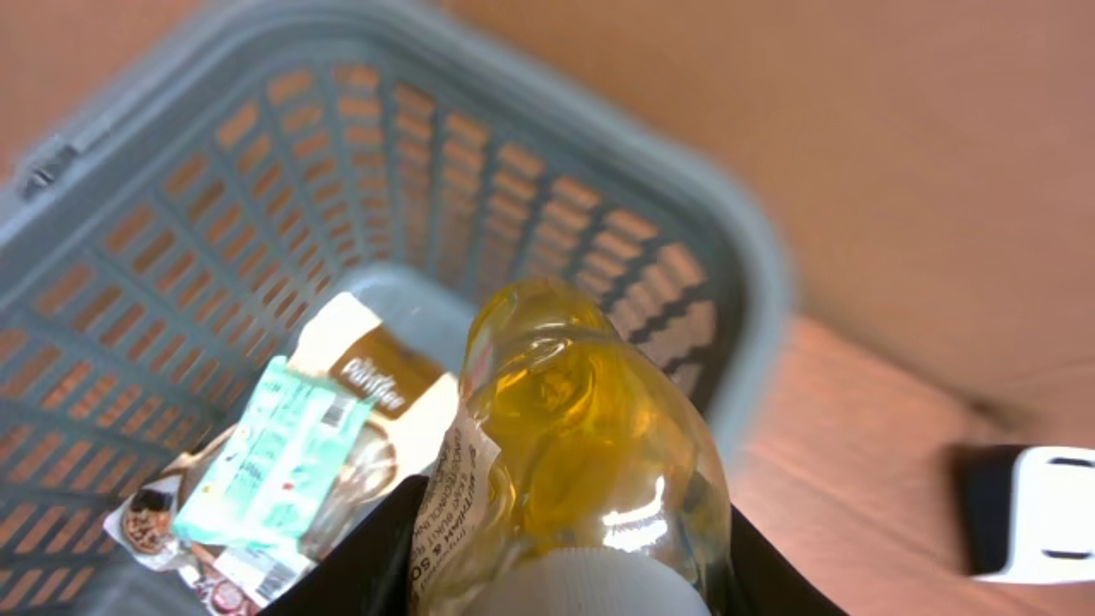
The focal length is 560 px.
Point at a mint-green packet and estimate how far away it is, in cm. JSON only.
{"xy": [260, 493], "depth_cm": 35.1}
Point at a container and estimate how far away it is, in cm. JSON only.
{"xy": [332, 151], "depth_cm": 34.7}
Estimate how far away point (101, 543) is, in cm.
34.7
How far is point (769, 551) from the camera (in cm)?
6.7
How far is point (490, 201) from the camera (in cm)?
34.2
